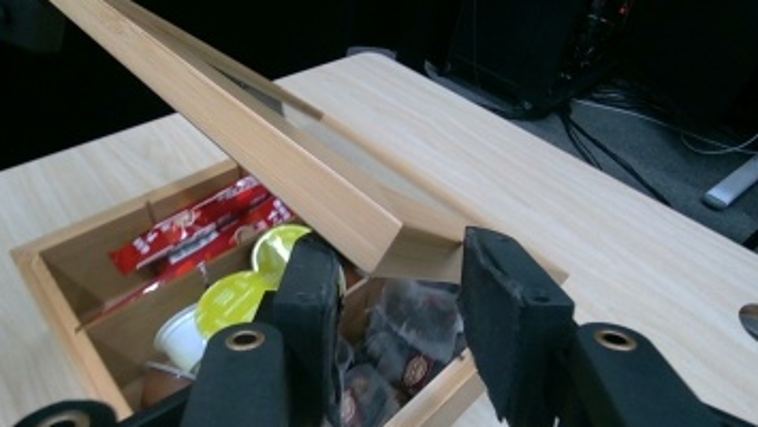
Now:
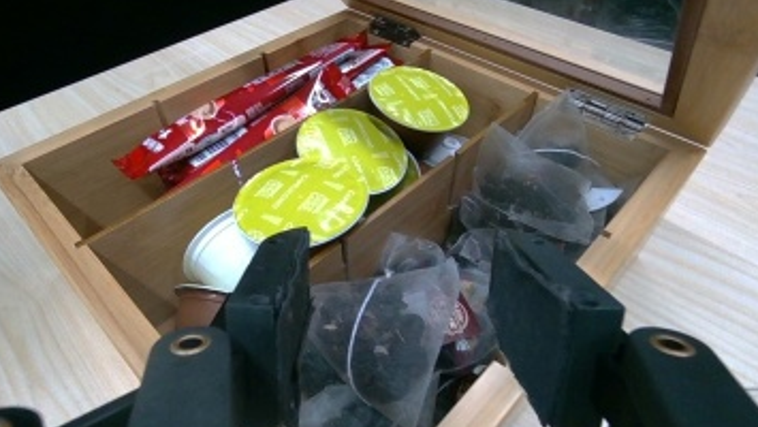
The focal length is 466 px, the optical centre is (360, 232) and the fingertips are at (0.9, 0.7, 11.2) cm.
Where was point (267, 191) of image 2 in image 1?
[223, 298]
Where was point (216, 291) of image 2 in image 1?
[176, 372]
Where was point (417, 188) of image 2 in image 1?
[351, 293]
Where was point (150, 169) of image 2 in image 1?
[137, 267]
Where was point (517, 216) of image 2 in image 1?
[406, 334]
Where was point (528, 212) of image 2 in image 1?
[414, 331]
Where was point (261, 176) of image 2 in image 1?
[221, 283]
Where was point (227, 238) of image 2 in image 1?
[190, 326]
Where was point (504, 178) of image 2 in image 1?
[402, 301]
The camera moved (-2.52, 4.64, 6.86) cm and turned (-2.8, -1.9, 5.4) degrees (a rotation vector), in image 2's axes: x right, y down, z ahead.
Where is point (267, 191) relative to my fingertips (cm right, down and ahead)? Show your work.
Same point in image 1: (223, 298)
Lens distortion: small
Without the rotation = (223, 298) rotated by (2.8, 1.9, -5.4) degrees = (246, 286)
Disparity in y = 286 - 191 = 95 px
Pixels from centre = 286 - 232 = 54 px
Depth = (focal length * move down - pixels from centre * move ahead) / disparity = (466 * 4.64 - 54 * 6.86) / 95 = (2162.24 - 370.44) / 95 = 1791.8 / 95 = 18.9 cm
Right of the camera = (x - centre x) * depth / focal length = (267 - 360) * 18.9 / 466 = -3.8 cm
Down from the camera = (y - centre y) * depth / focal length = (191 - 232) * 18.9 / 466 = -1.7 cm
From the fingertips = (right, down, depth) - fingertips = (-3.8, -1.7, 18.9) - (0.9, 0.7, 11.2) = (-4.7, -2.4, 7.7) cm
Is that point where the fingertips would close? no
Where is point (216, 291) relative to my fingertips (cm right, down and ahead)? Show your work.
Same point in image 1: (176, 372)
Lens distortion: small
Without the rotation = (176, 372) rotated by (2.8, 1.9, -5.4) degrees = (209, 361)
Disparity in y = 361 - 291 = 70 px
Pixels from centre = 361 - 232 = 129 px
Depth = (focal length * move down - pixels from centre * move ahead) / disparity = (466 * 4.64 - 129 * 6.86) / 70 = (2162.24 - 884.94) / 70 = 1277.3 / 70 = 18.2 cm
Right of the camera = (x - centre x) * depth / focal length = (216 - 360) * 18.2 / 466 = -5.6 cm
Down from the camera = (y - centre y) * depth / focal length = (291 - 232) * 18.2 / 466 = 2.3 cm
From the fingertips = (right, down, depth) - fingertips = (-5.6, 2.3, 18.2) - (0.9, 0.7, 11.2) = (-6.5, 1.6, 7.0) cm
Is that point where the fingertips would close? no
